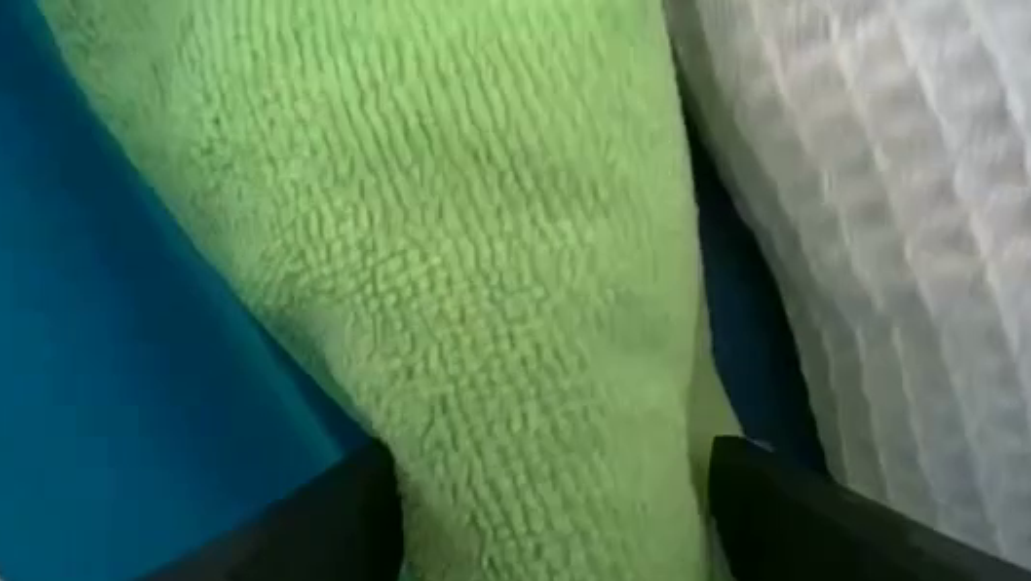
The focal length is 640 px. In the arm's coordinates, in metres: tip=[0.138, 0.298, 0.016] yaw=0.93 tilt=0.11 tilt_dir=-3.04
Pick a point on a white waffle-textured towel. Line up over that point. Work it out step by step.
White waffle-textured towel: at (944, 254)
Going straight down, the gripper lands at: (572, 458)
Error right in the picture ~ 0.050 m
Error up in the picture ~ 0.036 m
Picture right, in the arm's axes = (cos(yaw), sin(yaw)) = (cos(0.93), sin(0.93)) = (0.598, 0.802)
Picture up, in the arm's axes = (-sin(yaw), cos(yaw)) = (-0.802, 0.598)
Move = error right * picture right + error up * picture up = 0.050 * (0.598, 0.802) + 0.036 * (-0.802, 0.598) = (0.001, 0.062) m
Target = tip + move = (0.138, 0.298) + (0.001, 0.062) = (0.139, 0.360) m
Length of the move = sqrt(0.001**2 + 0.062**2) = 0.062 m
Lined up to begin with (within 0.02 m)? 0.062 >= 0.02, so no
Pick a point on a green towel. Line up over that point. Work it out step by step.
Green towel: at (513, 334)
Going straight down, the gripper lands at: (572, 458)
Error right in the picture ~ -0.009 m
Error up in the picture ~ 0.027 m
Picture right, in the arm's axes = (cos(yaw), sin(yaw)) = (cos(0.93), sin(0.93)) = (0.598, 0.802)
Picture up, in the arm's axes = (-sin(yaw), cos(yaw)) = (-0.802, 0.598)
Move = error right * picture right + error up * picture up = -0.009 * (0.598, 0.802) + 0.027 * (-0.802, 0.598) = (-0.027, 0.009) m
Target = tip + move = (0.138, 0.298) + (-0.027, 0.009) = (0.111, 0.307) m
Length of the move = sqrt((-0.027)**2 + 0.009**2) = 0.028 m
Lined up to begin with (within 0.02 m)? 0.028 >= 0.02, so no
